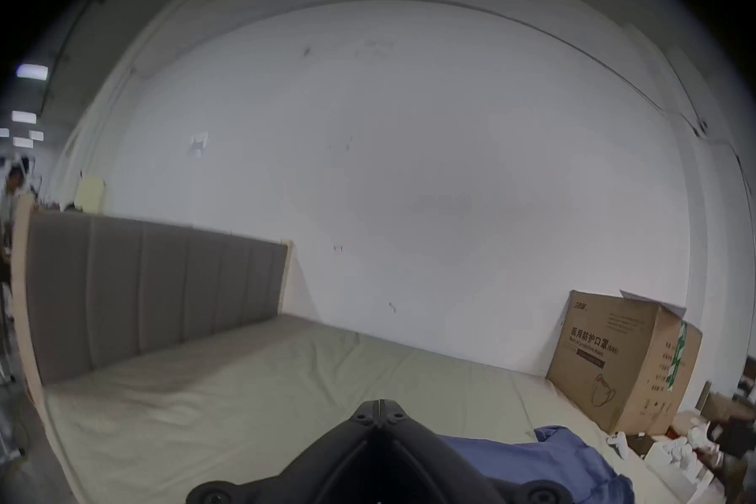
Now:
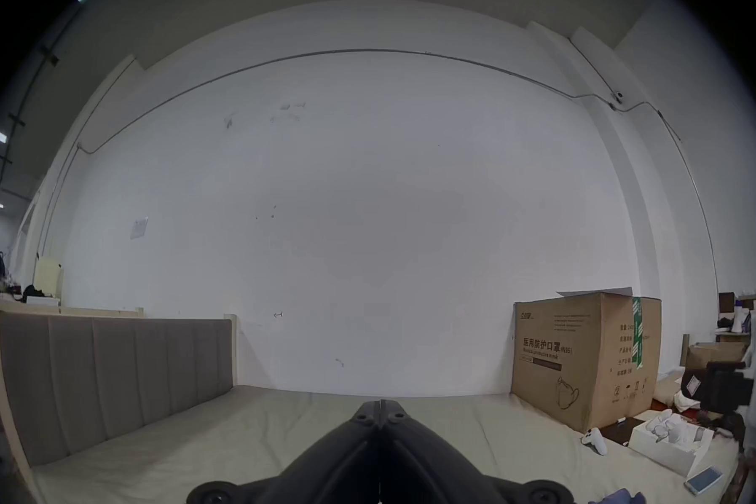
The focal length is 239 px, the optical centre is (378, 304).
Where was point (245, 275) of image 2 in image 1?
[309, 204]
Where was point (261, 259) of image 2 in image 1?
[329, 190]
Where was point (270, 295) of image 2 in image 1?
[333, 228]
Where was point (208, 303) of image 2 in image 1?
[265, 228]
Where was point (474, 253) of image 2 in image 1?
[544, 230]
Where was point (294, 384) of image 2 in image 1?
[341, 321]
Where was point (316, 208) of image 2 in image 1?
[395, 149]
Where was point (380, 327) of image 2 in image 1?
[440, 280]
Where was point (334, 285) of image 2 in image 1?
[402, 229]
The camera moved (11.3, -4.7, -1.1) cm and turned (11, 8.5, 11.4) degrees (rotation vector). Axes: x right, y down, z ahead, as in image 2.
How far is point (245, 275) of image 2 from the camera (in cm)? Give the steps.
Match in image 1: (309, 204)
Lens distortion: too large to triangulate
Depth by eye ≈ 117.9 cm
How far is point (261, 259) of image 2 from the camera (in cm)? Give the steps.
Match in image 1: (329, 190)
Lens distortion: too large to triangulate
Depth by eye ≈ 118.5 cm
